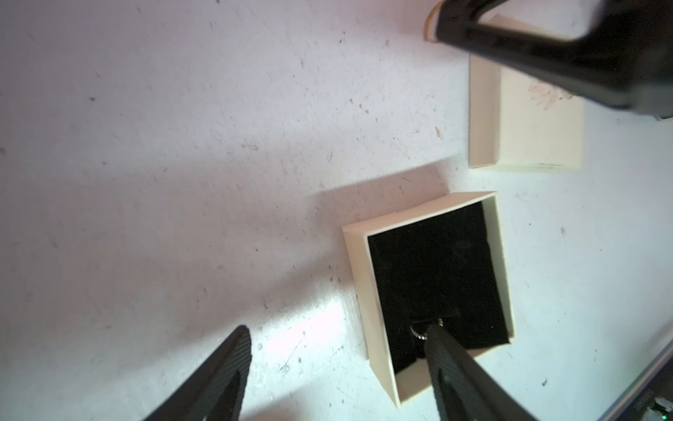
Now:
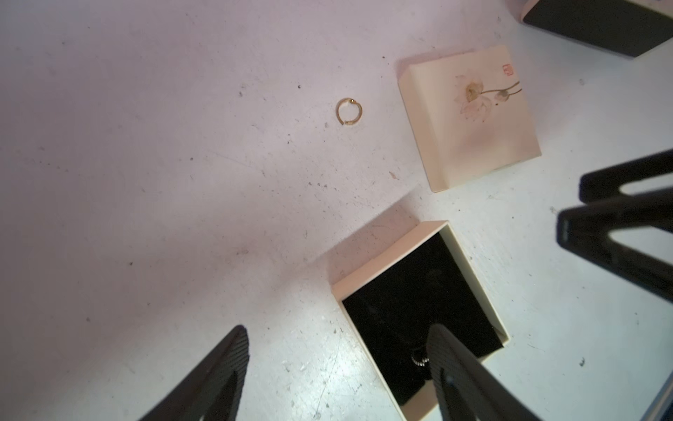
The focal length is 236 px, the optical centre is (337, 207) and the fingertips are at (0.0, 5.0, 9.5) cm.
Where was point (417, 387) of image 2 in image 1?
[408, 362]
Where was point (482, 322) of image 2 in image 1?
[495, 312]
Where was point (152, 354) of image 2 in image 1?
[92, 231]
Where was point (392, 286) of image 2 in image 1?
[413, 245]
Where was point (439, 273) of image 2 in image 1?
[468, 247]
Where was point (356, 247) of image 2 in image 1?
[380, 194]
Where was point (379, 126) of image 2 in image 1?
[439, 73]
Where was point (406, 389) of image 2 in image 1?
[397, 361]
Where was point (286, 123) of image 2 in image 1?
[344, 17]
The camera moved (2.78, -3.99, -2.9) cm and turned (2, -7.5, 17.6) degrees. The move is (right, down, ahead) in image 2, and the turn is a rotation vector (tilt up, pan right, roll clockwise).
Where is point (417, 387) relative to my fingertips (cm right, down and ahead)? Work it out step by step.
Same point in image 1: (408, 362)
Lens distortion: small
Corrected for the turn = (408, 362) rotated by (-2, 7.5, -17.6) degrees = (495, 348)
Disparity in x = 495 - 417 = 78 px
Pixels from centre = 495 - 337 = 158 px
Depth = (focal length · move right - pixels from centre · move ahead) / disparity = (236 · 2.78 - 158 · (-2.9)) / 78 = (656.08 - (-458.2)) / 78 = 1114.28 / 78 = 14.3 cm
Right of the camera ≈ 4.9 cm
Down from the camera ≈ 10.3 cm
From the fingertips = (right, down, depth) - fingertips = (4.9, 10.3, 14.3) - (0.0, 5.0, 9.5) = (4.9, 5.3, 4.8) cm
Would closing now pinch that exact spot? no
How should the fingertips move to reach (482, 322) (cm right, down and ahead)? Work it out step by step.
Same point in image 1: (495, 312)
Lens distortion: small
Corrected for the turn = (495, 312) rotated by (-2, 7.5, -17.6) degrees = (577, 270)
Disparity in x = 577 - 482 = 95 px
Pixels from centre = 577 - 337 = 240 px
Depth = (focal length · move right - pixels from centre · move ahead) / disparity = (236 · 2.78 - 240 · (-2.9)) / 95 = (656.08 - (-696)) / 95 = 1352.08 / 95 = 14.2 cm
Right of the camera ≈ 8.8 cm
Down from the camera ≈ 6.5 cm
From the fingertips = (right, down, depth) - fingertips = (8.8, 6.5, 14.2) - (0.0, 5.0, 9.5) = (8.8, 1.5, 4.7) cm
Would closing now pinch that exact spot? no
